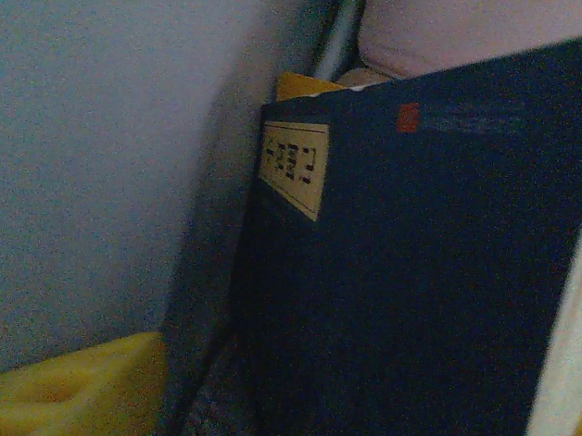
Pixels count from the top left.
Query: Let me know the depth of the spot at pixel (x=227, y=373). In cm, please.
Result: That's 17.3 centimeters.
Query: distance from camera to the spot at pixel (x=503, y=186) (cm)?
Result: Around 6.4 centimeters.
Query: Find out if the spot at pixel (x=499, y=362) is farther than 4 centimeters from the camera
Result: yes
Query: Say the depth of the spot at pixel (x=423, y=335). In cm, please.
Result: 7.4 centimeters.
Query: Along the viewing direction, how far away is the spot at pixel (x=348, y=280) (cm)?
Result: The spot at pixel (x=348, y=280) sits about 9.6 centimeters away.
Query: What's the range from the camera to the spot at pixel (x=505, y=401) (cm)?
Result: Roughly 5.5 centimeters from the viewpoint.
